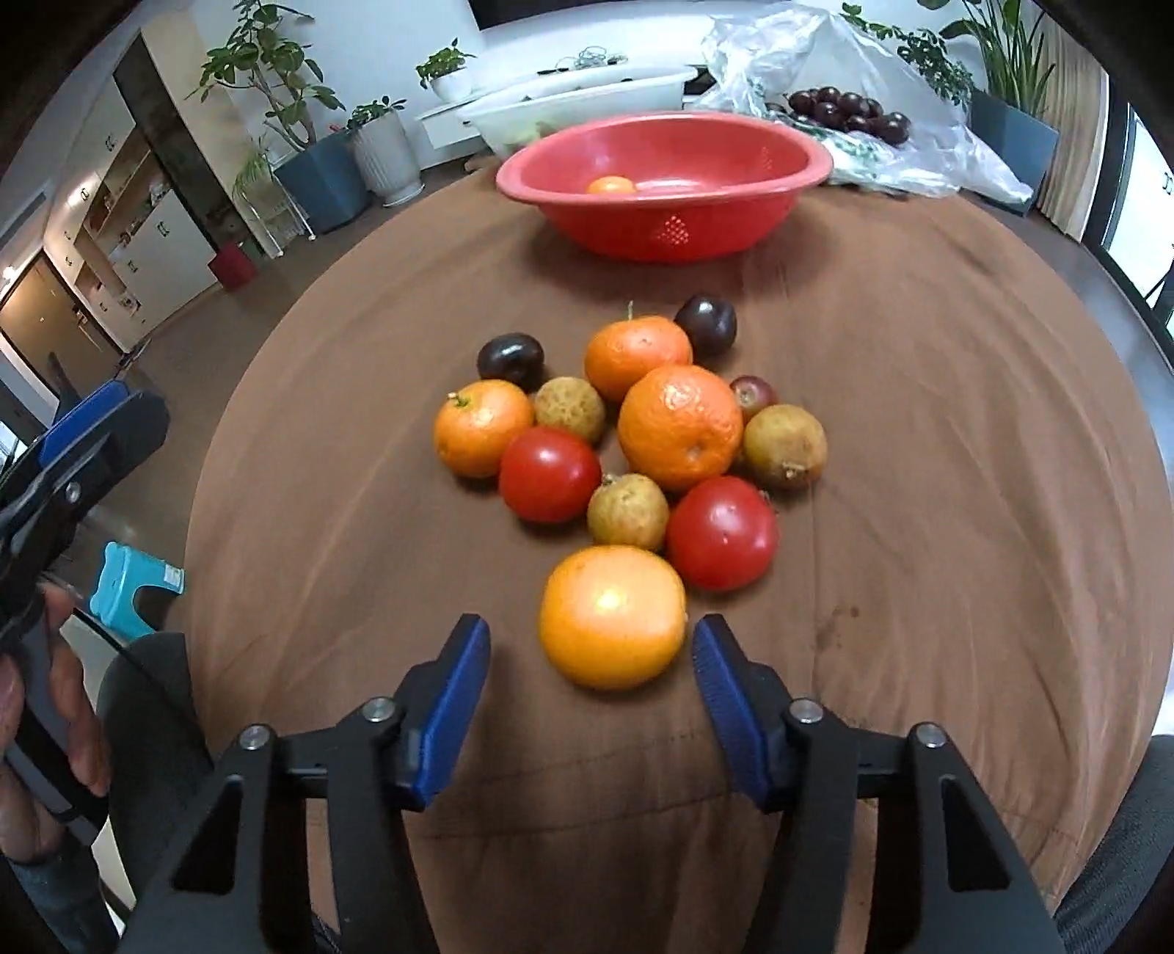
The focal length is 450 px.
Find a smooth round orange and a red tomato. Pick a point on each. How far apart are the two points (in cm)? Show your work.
Smooth round orange: pixel (613, 604), depth ~ 10.4 cm
Red tomato: pixel (723, 531), depth ~ 11.5 cm
Difference across the image ~ 3.4 cm
Depth difference = 11.5 - 10.4 = 1.1 cm
Total distance = sqrt(difference across the image**2 + depth difference**2) = sqrt(3.4**2 + 1.1**2) = 3.6 cm
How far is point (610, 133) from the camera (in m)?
0.241
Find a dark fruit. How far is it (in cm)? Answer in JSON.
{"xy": [515, 359], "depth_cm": 17.3}
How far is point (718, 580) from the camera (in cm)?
11.7
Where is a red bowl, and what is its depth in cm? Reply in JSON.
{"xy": [727, 153], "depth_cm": 23.2}
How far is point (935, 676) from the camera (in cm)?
10.0
